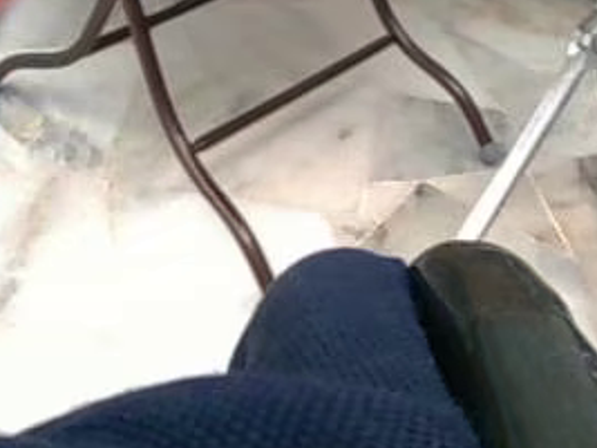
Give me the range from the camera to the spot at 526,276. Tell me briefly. From where the picture was taken, the spot at 526,276 is about 7.8 cm away.
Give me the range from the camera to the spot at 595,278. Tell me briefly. From where the picture was taken, the spot at 595,278 is about 106.9 cm away.
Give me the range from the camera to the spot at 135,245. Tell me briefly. From where the picture was taken, the spot at 135,245 is about 102.0 cm away.
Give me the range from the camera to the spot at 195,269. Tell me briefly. From where the picture was taken, the spot at 195,269 is about 99.9 cm away.
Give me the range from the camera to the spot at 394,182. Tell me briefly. From where the picture was taken, the spot at 394,182 is about 115.1 cm away.
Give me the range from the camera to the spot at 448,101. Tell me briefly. From where the picture was taken, the spot at 448,101 is about 130.2 cm away.
